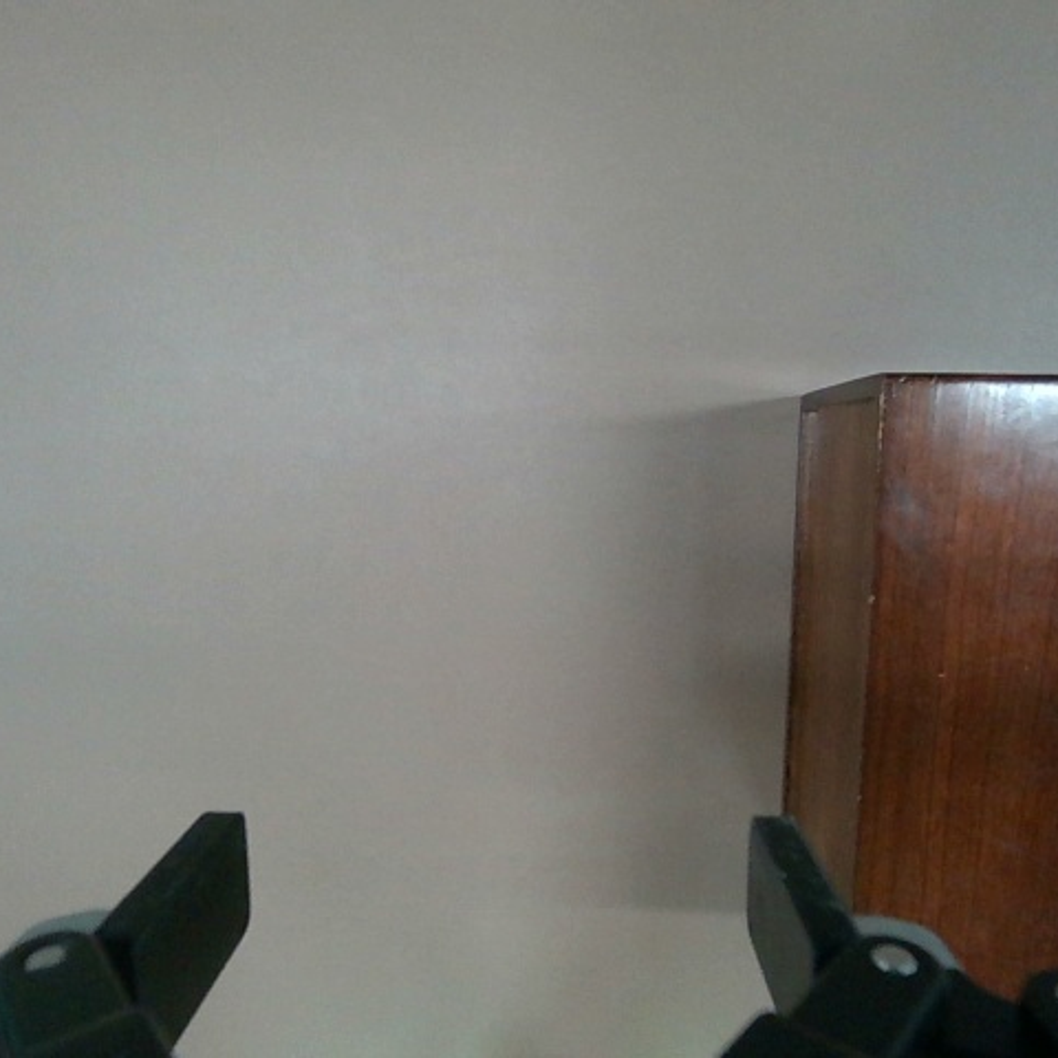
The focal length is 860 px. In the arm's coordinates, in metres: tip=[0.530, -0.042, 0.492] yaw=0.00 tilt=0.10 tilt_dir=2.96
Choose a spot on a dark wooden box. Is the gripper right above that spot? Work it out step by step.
Dark wooden box: at (1017, 776)
Spot straight below the gripper: (605, 573)
Gap right in the picture ≈ 0.219 m
Gap up in the picture ≈ -0.085 m
Picture right, in the arm's axes = (cos(yaw), sin(yaw)) = (cos(0.00), sin(0.00)) = (1.000, 0.000)
Picture up, in the arm's axes = (-sin(yaw), cos(yaw)) = (0.000, 1.000)
Move = gap right × picture right + gap up × picture up = 0.219 × (1.000, 0.000) + (-0.085) × (0.000, 1.000) = (0.219, -0.085) m
Target = tip + move = (0.530, -0.042) + (0.219, -0.085) = (0.749, -0.127) m
Length of the move = √(0.219² + (-0.085)²) = 0.235 m
Lined up (within 0.02 m)? 0.235 ≥ 0.02, so no
